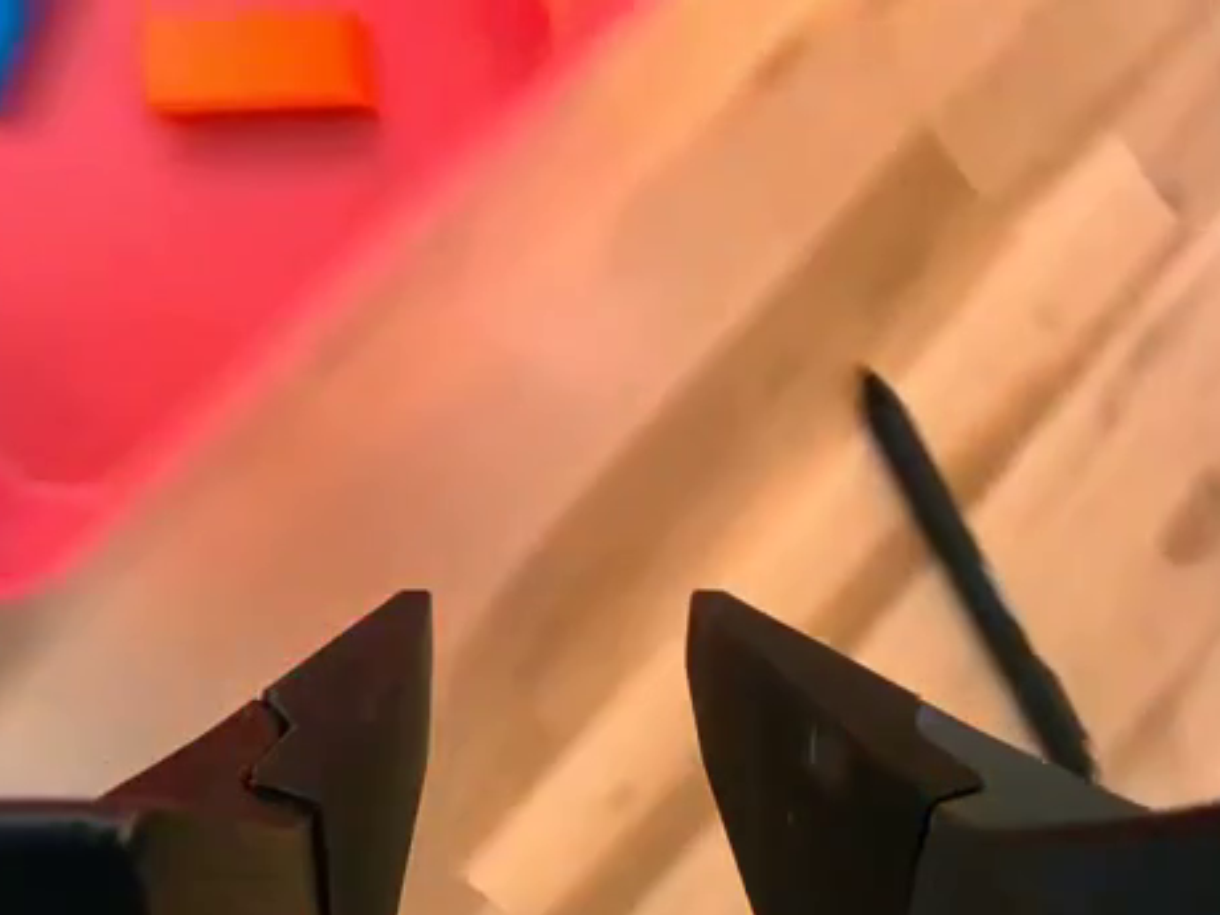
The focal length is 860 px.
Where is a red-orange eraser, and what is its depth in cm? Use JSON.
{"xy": [263, 62], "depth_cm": 18.2}
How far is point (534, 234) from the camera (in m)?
0.208
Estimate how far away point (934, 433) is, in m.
0.238
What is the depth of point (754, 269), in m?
0.223
